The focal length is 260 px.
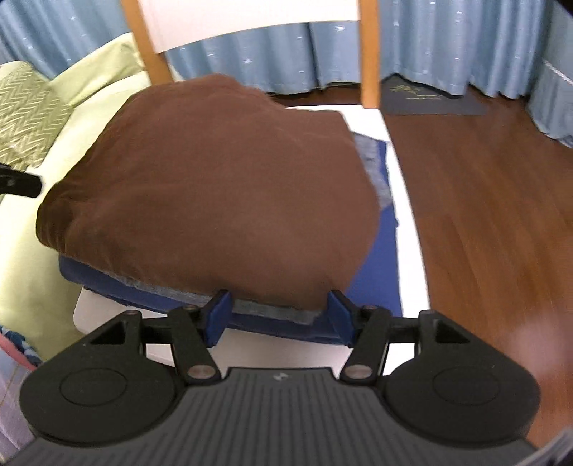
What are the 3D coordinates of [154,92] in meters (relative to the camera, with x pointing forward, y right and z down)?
(0.247, -0.144, -0.157)

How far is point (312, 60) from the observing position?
39.78 inches

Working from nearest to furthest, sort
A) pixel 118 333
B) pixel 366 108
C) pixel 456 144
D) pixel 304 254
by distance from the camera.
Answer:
pixel 118 333, pixel 304 254, pixel 366 108, pixel 456 144

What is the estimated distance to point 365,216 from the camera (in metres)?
0.185

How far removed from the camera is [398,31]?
2.947 feet

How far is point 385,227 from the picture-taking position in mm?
212

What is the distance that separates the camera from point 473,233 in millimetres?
671

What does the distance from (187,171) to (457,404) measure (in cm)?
20.3

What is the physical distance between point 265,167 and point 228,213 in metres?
0.049

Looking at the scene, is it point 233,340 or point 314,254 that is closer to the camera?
point 314,254

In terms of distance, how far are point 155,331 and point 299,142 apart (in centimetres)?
18.6

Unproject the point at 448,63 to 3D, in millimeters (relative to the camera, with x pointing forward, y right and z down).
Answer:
(894, 798, -798)

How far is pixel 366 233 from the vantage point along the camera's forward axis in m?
0.178

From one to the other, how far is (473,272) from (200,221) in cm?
76.2

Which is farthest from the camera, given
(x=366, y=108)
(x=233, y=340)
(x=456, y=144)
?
(x=456, y=144)

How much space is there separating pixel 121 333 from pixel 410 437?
8.9 cm

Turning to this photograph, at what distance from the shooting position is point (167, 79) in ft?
1.290

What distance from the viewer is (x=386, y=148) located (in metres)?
0.263

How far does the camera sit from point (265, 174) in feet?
0.626

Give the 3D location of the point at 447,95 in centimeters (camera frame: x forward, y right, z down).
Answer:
(104.1, 85.2, -69.6)

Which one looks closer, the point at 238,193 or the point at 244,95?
the point at 238,193

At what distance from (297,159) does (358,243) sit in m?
0.081

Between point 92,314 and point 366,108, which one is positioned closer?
point 92,314
